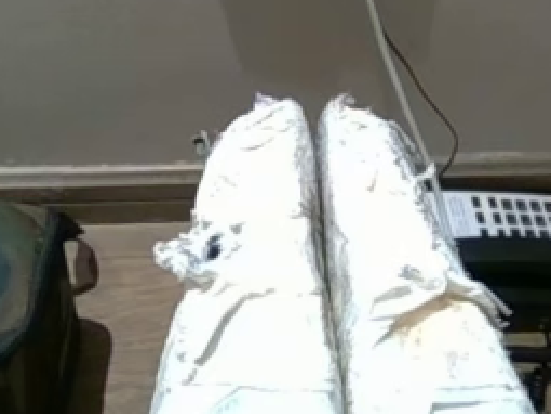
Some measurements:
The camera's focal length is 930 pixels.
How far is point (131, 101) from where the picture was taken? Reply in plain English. Around 0.923 metres.
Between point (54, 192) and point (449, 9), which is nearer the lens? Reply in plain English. Should be point (449, 9).
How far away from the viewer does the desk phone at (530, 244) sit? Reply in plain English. About 0.912 metres from the camera.
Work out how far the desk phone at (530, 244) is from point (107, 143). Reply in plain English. Somewhere around 0.440 metres.
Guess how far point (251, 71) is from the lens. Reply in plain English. I'd say 0.901 metres.
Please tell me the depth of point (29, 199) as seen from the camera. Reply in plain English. Roughly 0.995 metres from the viewpoint.
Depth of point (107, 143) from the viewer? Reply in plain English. Point (107, 143) sits about 0.963 metres away.
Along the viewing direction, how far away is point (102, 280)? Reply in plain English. I'd say 0.973 metres.
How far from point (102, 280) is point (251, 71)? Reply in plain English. 0.273 metres
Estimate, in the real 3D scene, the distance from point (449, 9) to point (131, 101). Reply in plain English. Somewhere around 0.321 metres.
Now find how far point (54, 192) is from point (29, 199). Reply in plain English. It's about 0.030 metres.
